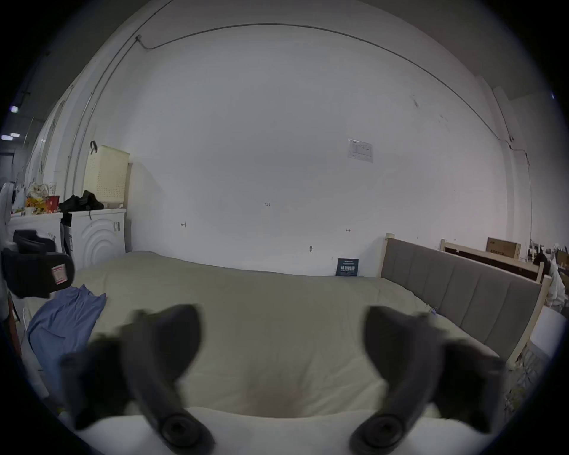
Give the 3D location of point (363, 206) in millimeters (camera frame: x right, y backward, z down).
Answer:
(590, -1174, -163)

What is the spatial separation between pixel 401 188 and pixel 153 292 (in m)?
1.79

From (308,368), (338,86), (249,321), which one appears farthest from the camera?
(338,86)

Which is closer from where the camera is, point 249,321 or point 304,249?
point 249,321

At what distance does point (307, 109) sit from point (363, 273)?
53.51 inches

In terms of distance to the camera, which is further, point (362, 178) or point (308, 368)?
point (362, 178)

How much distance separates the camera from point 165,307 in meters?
0.51

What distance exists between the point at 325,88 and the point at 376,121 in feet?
1.68

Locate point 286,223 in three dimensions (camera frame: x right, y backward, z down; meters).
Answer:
(0.010, -1.167, -0.031)

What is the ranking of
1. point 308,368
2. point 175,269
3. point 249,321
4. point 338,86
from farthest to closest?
point 338,86, point 175,269, point 249,321, point 308,368

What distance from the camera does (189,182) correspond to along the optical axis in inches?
44.10

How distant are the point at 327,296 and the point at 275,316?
0.33 meters

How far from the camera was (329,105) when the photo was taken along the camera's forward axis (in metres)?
1.09

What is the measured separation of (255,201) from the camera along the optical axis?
1148mm

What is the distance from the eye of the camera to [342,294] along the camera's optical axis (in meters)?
0.85

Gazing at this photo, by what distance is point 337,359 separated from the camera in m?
0.39

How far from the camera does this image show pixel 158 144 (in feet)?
3.53

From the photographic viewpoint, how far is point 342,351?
419 millimetres

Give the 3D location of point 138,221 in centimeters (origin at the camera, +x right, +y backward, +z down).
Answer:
(-129.4, -112.3, -6.0)

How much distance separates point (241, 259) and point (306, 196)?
25.23 inches

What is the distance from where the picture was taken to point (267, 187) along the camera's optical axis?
114.2 centimetres

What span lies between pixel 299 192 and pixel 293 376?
104.4cm

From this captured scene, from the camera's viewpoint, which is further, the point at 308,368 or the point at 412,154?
the point at 412,154
